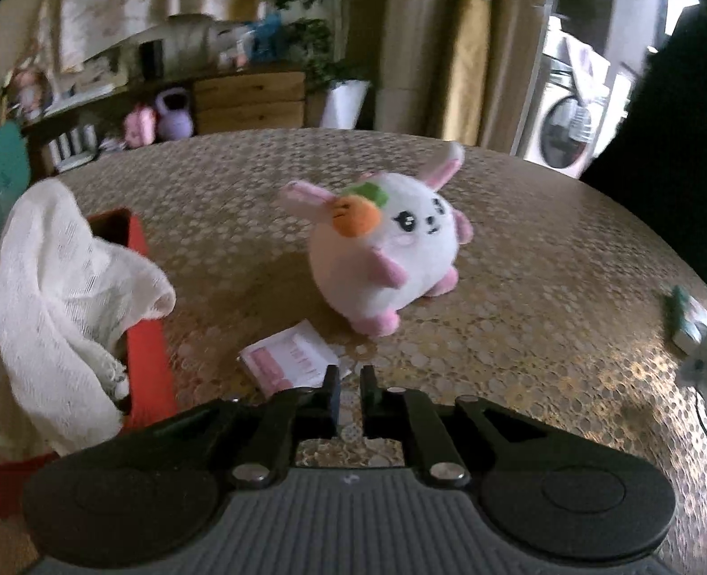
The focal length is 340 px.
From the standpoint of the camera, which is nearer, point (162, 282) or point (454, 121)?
point (162, 282)

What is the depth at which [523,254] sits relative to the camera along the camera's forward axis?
1.015ft

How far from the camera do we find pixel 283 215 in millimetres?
314

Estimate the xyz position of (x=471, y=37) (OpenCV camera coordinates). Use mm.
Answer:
(512, -1082, 1090)

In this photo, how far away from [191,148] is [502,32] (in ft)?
4.703

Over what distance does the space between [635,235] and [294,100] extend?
1.406 m

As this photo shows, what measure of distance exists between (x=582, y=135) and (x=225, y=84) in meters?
1.953

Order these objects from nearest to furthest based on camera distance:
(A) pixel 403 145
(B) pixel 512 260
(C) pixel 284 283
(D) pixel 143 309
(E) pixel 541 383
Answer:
(D) pixel 143 309 < (E) pixel 541 383 < (C) pixel 284 283 < (B) pixel 512 260 < (A) pixel 403 145

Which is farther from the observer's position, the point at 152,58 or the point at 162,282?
the point at 152,58

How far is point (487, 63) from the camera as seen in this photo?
119.6 centimetres

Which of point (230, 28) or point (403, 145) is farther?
point (230, 28)

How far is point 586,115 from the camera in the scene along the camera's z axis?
140.7 centimetres

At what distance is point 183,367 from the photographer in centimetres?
18.4

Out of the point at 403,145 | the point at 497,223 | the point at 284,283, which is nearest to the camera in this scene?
the point at 284,283

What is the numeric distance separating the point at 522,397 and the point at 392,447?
3.72 inches

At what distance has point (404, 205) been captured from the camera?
0.602ft

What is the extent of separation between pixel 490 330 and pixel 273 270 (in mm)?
171

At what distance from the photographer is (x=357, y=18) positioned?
124.2 centimetres

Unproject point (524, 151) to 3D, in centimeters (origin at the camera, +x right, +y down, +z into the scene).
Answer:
(88.7, -70.7, 147.7)

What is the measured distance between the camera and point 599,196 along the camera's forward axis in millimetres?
499

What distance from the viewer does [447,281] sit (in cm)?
24.1

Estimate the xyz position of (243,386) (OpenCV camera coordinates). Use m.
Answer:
(-0.063, 0.057, 0.181)

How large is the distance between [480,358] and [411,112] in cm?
156.8
